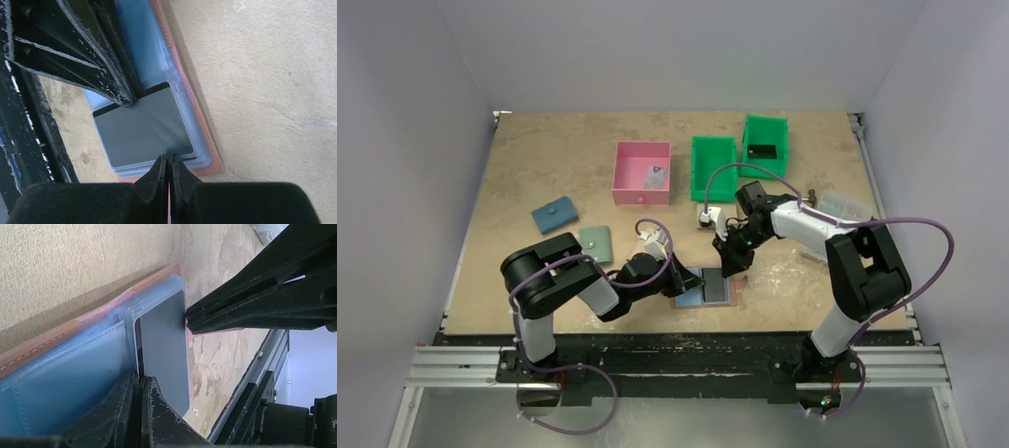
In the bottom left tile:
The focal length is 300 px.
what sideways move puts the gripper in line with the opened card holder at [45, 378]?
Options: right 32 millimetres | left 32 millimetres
left 32 millimetres
